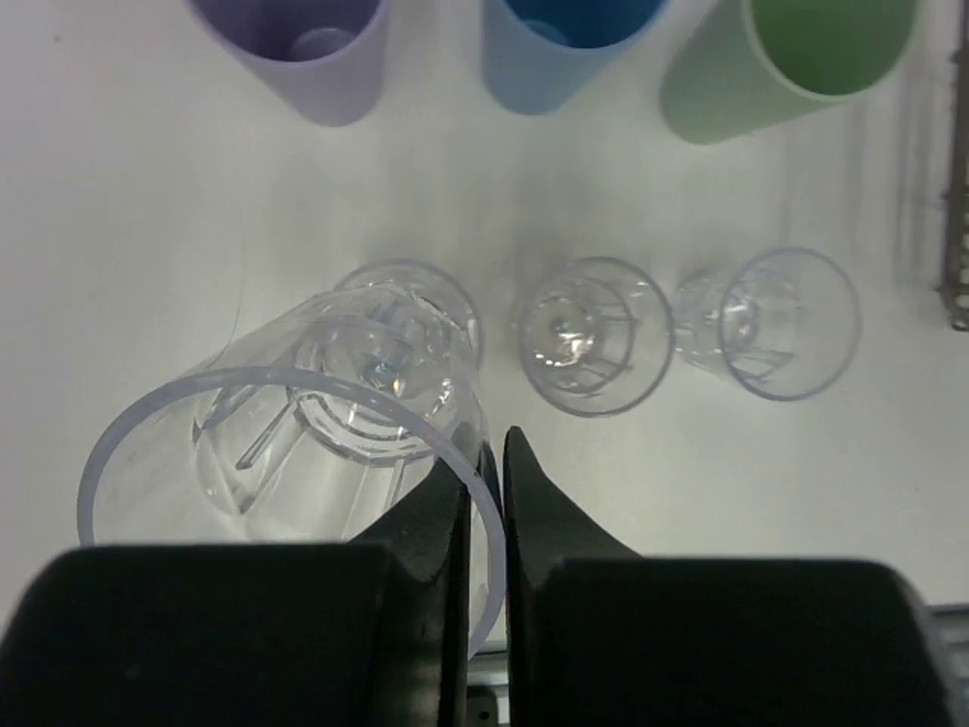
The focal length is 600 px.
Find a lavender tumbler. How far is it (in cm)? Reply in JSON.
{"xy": [318, 44], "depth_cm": 35.8}
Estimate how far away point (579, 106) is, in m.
0.381
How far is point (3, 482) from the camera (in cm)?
36.2
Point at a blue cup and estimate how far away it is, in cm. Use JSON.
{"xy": [542, 46], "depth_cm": 25.3}
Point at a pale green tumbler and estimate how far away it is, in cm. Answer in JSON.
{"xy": [762, 64], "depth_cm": 26.5}
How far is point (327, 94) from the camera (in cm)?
29.0
